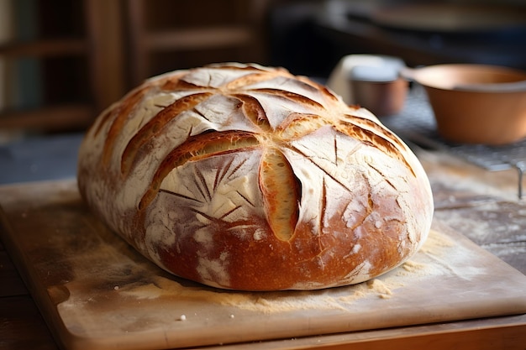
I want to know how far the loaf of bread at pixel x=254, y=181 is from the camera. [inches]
32.8 inches, roughly.
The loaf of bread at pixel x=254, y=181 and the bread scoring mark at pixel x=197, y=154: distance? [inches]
They're about 2.2 inches apart.
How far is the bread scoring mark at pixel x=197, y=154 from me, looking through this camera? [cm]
Roughly 86.5 centimeters from the viewpoint.
